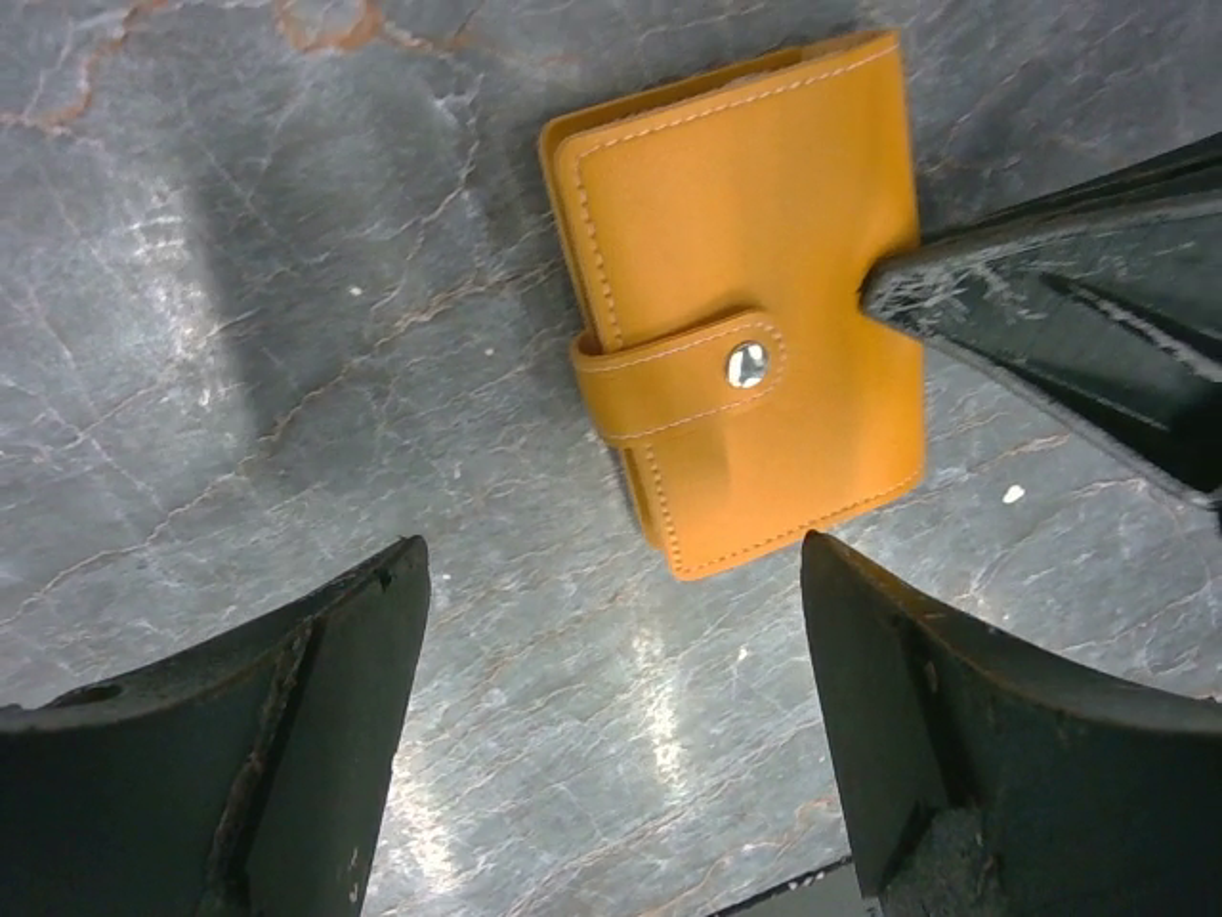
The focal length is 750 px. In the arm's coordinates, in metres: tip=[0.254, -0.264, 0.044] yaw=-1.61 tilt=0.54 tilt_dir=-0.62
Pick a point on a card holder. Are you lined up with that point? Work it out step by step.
Card holder: at (747, 230)
Going straight down, the gripper lands at: (567, 486)
Gap right in the picture ≈ 0.033 m
Gap up in the picture ≈ 0.060 m
Picture right, in the arm's axes = (cos(yaw), sin(yaw)) = (cos(-1.61), sin(-1.61)) = (-0.039, -0.999)
Picture up, in the arm's axes = (-sin(yaw), cos(yaw)) = (0.999, -0.039)
Move = gap right · picture right + gap up · picture up = 0.033 · (-0.039, -0.999) + 0.060 · (0.999, -0.039) = (0.059, -0.035) m
New position = tip + move = (0.254, -0.264) + (0.059, -0.035) = (0.313, -0.299) m
Distance to move = √(0.059² + (-0.035)²) = 0.069 m
Lined up (within 0.02 m)? 0.069 ≥ 0.02, so no
